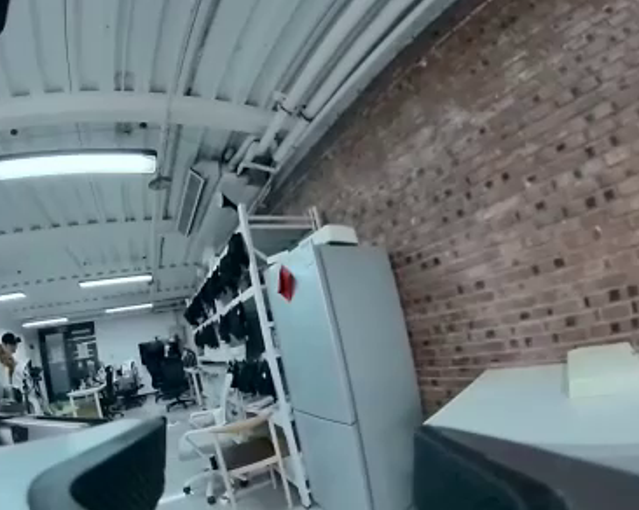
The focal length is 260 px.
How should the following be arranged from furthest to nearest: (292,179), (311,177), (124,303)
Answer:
(124,303) > (292,179) > (311,177)

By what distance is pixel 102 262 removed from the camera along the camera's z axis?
3511 millimetres

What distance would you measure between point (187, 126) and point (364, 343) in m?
2.223

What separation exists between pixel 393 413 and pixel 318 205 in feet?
5.304

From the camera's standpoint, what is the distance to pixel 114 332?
3.484 m

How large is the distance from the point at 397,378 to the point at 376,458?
0.419m

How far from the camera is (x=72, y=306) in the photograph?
3.175 meters

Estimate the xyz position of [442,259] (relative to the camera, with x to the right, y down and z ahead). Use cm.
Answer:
(64.9, 1.2, 135.2)

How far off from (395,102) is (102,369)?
203.83 inches

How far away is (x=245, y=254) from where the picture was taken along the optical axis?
1656mm

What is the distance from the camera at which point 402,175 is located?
154.0 centimetres

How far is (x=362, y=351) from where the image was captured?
1.178m

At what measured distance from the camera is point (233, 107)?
1.928 meters

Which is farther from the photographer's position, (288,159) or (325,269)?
(288,159)

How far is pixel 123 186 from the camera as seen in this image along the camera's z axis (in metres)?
2.396

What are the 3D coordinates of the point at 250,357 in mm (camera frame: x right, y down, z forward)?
(-447, 670, 1587)

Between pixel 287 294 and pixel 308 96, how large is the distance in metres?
1.397

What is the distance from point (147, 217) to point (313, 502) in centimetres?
361.9

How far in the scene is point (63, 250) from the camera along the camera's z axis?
282.9 cm

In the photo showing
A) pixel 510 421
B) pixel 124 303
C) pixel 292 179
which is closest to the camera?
pixel 510 421

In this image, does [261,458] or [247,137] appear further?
[247,137]

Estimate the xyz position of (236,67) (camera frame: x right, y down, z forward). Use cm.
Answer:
(-55.5, -139.7, 169.2)

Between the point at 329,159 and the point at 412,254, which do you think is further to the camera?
the point at 329,159
